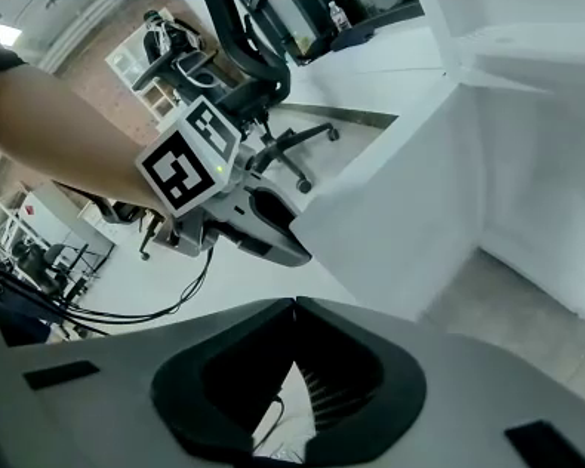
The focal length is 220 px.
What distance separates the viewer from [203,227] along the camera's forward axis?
0.657 ft

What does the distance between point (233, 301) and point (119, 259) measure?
2284mm

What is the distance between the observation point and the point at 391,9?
64.0 centimetres

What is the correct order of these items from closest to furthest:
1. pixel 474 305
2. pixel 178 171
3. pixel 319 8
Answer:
pixel 178 171, pixel 474 305, pixel 319 8

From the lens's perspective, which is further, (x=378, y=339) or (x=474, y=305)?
(x=474, y=305)

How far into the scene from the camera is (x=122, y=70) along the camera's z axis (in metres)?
2.007

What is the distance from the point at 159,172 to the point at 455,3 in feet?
1.085

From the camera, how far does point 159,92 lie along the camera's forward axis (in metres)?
2.330

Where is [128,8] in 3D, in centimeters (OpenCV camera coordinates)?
(-226.3, -285.0, 159.5)

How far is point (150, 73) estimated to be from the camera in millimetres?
564

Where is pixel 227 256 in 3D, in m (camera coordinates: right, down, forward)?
(-0.314, 0.117, 1.078)

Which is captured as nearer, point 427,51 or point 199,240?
point 199,240

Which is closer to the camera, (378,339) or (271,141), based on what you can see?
(378,339)

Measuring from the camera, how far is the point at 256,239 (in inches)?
8.38

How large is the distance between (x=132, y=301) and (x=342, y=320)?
6.443 ft

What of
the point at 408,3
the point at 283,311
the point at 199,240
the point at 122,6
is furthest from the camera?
the point at 122,6

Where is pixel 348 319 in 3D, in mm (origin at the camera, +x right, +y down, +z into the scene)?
(22, 35, 90)

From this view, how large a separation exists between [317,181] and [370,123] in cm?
39.6

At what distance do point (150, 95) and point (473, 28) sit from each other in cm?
343.6

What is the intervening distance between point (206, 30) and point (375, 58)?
9.389ft

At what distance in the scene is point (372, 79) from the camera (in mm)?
718

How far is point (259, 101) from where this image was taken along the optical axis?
2.582 feet

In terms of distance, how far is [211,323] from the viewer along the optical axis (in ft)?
0.271
